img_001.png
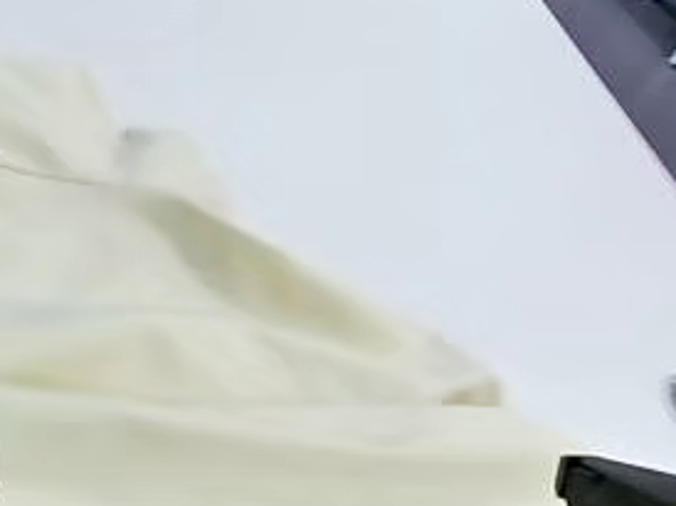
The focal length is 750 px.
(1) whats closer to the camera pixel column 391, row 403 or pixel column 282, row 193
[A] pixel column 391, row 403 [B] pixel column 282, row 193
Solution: A
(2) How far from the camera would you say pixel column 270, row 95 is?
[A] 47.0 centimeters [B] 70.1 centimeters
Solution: A
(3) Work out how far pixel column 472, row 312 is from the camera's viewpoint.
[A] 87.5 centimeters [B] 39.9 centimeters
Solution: B
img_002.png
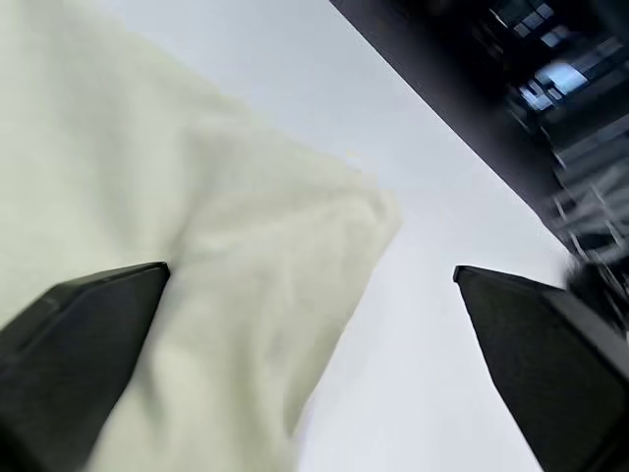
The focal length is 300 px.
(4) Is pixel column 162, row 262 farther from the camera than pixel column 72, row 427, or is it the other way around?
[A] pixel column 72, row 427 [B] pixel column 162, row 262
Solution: B
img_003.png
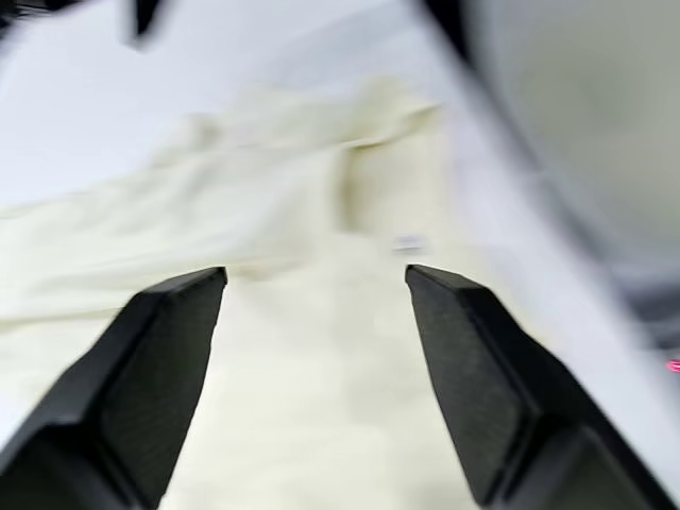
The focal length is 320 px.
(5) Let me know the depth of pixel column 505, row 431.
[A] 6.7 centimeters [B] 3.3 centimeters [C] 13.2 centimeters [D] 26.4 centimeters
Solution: A
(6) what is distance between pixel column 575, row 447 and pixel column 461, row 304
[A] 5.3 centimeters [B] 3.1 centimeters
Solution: B
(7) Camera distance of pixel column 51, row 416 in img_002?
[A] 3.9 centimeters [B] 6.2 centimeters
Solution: B
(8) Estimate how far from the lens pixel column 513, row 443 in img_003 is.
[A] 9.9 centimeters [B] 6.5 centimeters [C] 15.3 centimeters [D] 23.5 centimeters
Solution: B
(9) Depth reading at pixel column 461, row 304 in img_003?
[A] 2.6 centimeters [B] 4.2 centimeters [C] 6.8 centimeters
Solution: C
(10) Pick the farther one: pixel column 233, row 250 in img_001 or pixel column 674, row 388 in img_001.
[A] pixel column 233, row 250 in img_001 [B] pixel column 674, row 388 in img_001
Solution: B
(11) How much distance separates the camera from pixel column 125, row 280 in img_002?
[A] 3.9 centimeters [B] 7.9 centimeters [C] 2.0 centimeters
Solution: B
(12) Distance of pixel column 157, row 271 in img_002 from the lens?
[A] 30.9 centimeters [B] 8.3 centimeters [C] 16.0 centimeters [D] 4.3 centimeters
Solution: B
